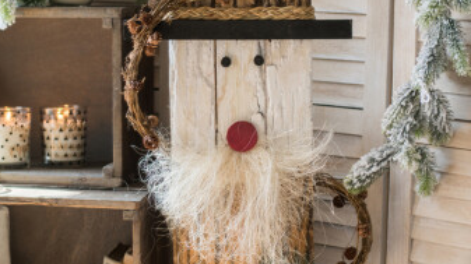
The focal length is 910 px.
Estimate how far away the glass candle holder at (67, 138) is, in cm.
209.0
